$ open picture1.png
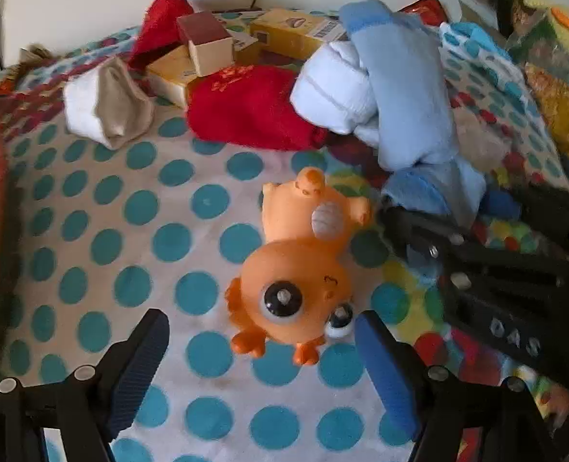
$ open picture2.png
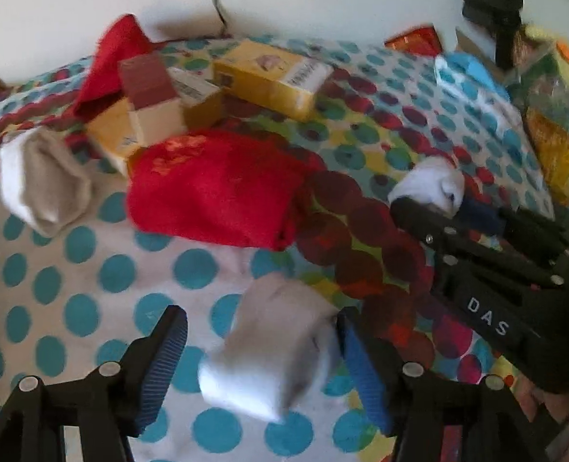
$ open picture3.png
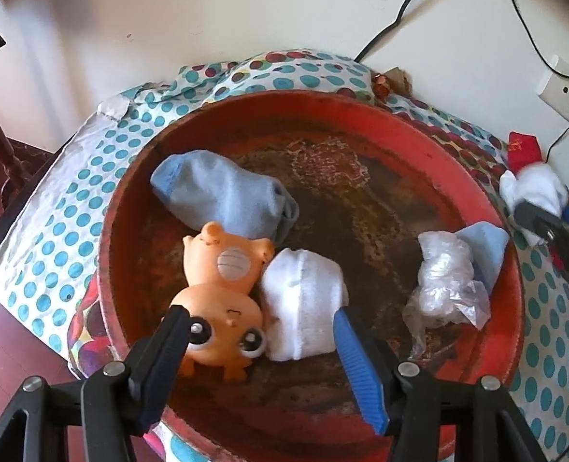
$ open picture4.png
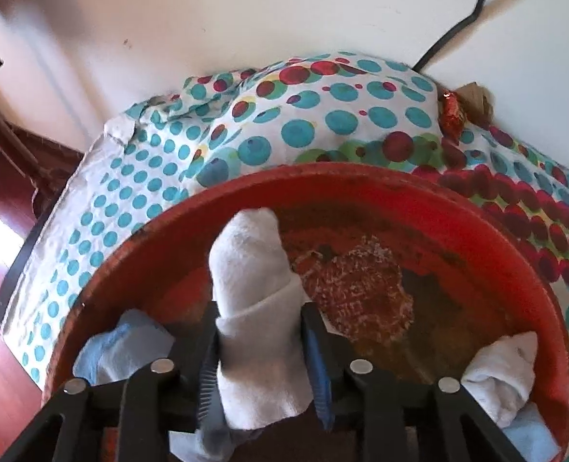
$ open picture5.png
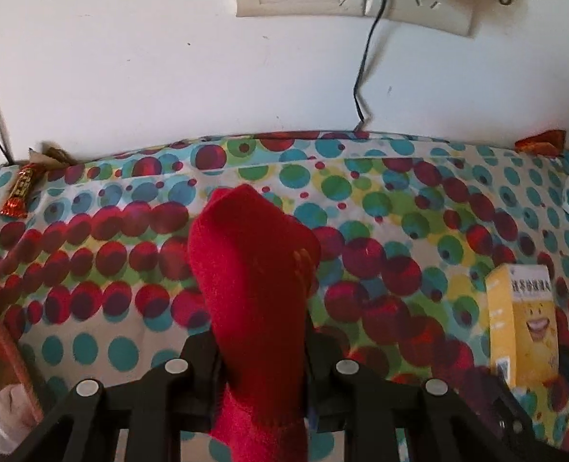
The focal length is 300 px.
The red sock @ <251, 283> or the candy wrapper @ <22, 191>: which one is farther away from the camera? candy wrapper
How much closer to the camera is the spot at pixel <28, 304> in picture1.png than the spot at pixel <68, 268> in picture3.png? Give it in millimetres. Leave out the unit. 180
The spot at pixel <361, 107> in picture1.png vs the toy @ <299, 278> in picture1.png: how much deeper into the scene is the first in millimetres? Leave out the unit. 26
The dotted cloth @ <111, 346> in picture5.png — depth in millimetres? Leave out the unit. 167
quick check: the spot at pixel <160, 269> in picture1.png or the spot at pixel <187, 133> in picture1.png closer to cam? spot at pixel <160, 269> in picture1.png
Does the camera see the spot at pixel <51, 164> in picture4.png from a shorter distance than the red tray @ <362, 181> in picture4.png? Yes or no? no
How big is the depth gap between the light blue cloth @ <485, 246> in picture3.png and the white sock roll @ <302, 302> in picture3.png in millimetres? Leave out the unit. 46
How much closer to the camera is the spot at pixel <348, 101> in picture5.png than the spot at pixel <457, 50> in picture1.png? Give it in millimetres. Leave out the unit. 60
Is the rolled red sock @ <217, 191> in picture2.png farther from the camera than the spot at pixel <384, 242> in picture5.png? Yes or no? no
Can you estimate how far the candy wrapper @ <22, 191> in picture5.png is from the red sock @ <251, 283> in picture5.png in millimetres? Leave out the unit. 295
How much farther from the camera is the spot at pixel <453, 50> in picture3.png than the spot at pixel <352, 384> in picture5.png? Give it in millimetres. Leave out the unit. 254
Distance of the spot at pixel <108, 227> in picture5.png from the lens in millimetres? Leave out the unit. 213
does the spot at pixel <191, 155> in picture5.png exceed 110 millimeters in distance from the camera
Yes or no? yes
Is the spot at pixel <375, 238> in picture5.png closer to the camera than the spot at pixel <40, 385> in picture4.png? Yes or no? yes
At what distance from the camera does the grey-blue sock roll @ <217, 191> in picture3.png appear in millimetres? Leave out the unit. 182
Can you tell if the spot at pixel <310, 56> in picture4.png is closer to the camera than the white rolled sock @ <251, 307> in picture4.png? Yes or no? no
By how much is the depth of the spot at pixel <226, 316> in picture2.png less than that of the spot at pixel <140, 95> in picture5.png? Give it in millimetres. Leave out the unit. 56
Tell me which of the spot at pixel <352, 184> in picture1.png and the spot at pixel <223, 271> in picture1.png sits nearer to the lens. spot at pixel <223, 271> in picture1.png
